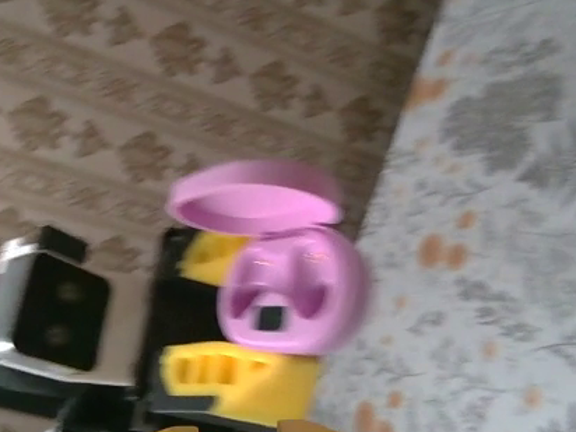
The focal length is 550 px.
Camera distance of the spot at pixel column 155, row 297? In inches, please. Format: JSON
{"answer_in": 9.4}

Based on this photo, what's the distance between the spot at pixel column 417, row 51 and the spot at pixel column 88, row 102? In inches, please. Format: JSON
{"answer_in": 18.2}

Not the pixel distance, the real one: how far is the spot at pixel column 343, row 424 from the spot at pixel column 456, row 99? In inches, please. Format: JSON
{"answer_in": 15.8}

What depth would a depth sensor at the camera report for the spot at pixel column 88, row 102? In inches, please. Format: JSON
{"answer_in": 25.9}

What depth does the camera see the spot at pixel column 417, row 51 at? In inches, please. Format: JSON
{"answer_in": 31.8}

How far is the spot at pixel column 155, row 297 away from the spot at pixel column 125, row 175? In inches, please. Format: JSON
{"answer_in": 19.1}

